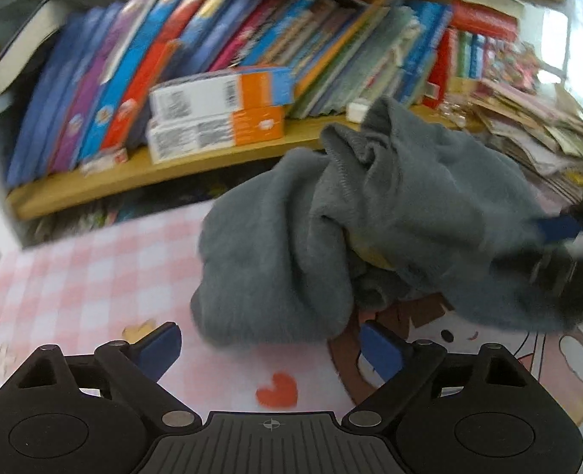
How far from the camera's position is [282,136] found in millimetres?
343

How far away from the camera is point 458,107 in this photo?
41.0cm

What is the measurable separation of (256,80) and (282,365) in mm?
263

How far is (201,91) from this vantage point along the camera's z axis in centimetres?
28.0

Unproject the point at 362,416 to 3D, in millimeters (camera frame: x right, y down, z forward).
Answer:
(16, 39, 60)

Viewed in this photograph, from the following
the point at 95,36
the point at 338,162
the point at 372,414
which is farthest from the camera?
the point at 95,36

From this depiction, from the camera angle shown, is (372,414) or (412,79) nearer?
(372,414)

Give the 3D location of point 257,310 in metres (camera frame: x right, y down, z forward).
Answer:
(-0.017, 0.037, 0.155)

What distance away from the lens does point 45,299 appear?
0.214 m

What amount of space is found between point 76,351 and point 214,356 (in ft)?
0.348

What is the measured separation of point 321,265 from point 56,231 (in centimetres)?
35.8

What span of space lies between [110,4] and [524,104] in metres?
0.524

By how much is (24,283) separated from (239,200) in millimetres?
240

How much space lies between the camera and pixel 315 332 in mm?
165

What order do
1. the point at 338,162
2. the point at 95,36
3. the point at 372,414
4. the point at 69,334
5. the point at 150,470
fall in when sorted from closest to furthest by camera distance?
the point at 150,470 < the point at 372,414 < the point at 338,162 < the point at 69,334 < the point at 95,36

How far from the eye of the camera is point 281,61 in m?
0.336

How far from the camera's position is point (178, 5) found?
0.261 meters

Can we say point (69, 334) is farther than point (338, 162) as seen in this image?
Yes

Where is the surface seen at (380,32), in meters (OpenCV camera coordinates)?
(0.123, -0.274, 0.350)

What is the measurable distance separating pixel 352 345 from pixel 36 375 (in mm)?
170

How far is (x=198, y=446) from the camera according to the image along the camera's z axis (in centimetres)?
4.9

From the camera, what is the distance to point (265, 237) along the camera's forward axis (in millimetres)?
166

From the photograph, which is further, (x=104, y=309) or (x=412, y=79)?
(x=412, y=79)
